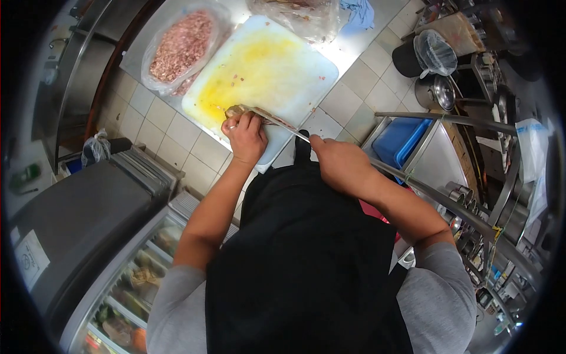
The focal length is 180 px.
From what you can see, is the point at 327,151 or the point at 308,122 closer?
the point at 327,151

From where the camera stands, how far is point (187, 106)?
463mm

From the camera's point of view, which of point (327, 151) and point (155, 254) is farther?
point (155, 254)

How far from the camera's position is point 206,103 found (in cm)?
46.7

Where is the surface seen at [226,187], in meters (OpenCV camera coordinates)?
(-0.135, 0.024, 0.421)

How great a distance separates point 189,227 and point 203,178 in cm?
123.0

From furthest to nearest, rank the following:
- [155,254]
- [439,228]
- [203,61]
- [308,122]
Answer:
1. [308,122]
2. [155,254]
3. [203,61]
4. [439,228]

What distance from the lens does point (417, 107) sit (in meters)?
1.241

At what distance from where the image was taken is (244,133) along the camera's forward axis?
1.394ft

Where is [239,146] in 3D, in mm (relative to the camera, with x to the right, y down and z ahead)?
(-107, -78, 439)

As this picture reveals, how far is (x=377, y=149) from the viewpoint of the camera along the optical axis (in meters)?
1.184

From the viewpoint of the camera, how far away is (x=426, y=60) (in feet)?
2.499

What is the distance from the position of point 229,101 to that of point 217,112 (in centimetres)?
4.7

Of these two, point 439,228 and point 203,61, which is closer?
point 439,228

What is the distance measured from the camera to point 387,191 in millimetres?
292

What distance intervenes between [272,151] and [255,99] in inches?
6.37

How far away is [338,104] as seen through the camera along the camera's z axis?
128.7 centimetres

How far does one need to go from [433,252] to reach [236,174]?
47.6 cm

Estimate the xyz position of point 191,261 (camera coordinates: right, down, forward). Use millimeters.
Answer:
(-154, 142, 255)

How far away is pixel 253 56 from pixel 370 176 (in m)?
0.445

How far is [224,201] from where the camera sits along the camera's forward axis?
402mm

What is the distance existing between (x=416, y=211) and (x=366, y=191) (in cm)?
11.1

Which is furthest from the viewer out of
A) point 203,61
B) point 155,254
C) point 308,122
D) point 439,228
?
point 308,122
